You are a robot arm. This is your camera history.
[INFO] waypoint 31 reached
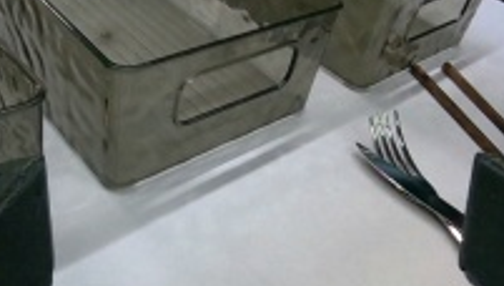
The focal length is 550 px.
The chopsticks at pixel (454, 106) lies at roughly 39.8 cm from the camera.
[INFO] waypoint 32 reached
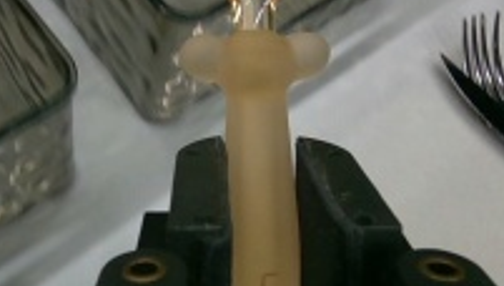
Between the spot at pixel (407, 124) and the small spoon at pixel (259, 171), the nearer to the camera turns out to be the small spoon at pixel (259, 171).
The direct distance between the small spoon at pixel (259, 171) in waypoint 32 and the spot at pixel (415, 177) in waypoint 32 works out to 16.7 cm.
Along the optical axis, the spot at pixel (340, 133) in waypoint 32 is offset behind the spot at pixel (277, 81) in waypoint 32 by 14.9 cm.
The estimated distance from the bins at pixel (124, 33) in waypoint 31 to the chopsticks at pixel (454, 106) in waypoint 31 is 24.1 cm.
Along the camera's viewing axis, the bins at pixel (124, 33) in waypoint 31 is 38.1 cm out.
